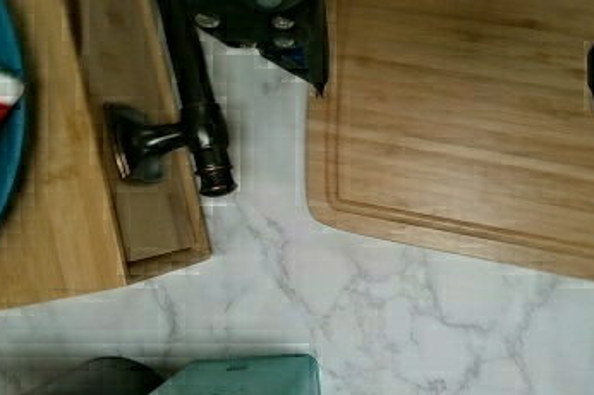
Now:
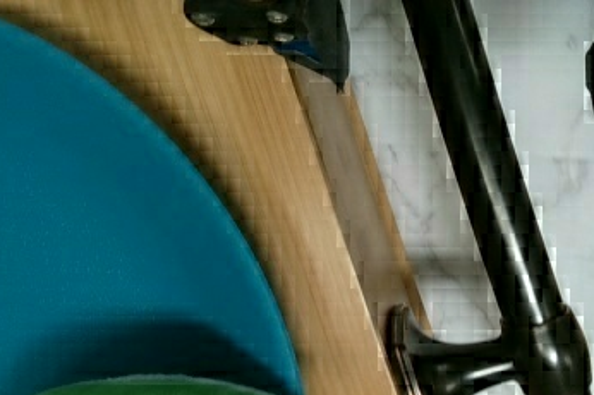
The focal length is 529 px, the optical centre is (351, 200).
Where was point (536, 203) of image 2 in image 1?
[262, 88]
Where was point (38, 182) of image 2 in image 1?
out of view
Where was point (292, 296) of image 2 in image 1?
[40, 53]
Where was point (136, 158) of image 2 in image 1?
out of view
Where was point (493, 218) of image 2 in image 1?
[177, 50]
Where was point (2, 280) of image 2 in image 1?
out of view
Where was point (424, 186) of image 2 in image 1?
hidden
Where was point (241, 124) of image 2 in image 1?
out of view
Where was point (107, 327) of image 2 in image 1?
out of view
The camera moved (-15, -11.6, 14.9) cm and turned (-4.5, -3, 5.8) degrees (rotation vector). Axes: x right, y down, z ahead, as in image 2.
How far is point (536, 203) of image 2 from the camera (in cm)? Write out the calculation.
Same point in image 1: (262, 88)
Lens distortion: small
Corrected for the turn = (262, 88) rotated by (4.5, 3, -5.8) degrees = (276, 53)
Disparity in x = 276 − 536 = -260 px
Pixels from centre = 276 − 351 = -75 px
Depth = (focal length × move right − pixels from centre × move ahead) / disparity = (529 × (-15) − (-75) × 14.9) / (-260) = (-7935 − (-1117.5)) / (-260) = -6817.5 / (-260) = 26.2 cm
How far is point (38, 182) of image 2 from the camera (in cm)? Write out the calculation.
Same point in image 1: out of view, so can't triangulate
Depth ≈ 15.1 cm
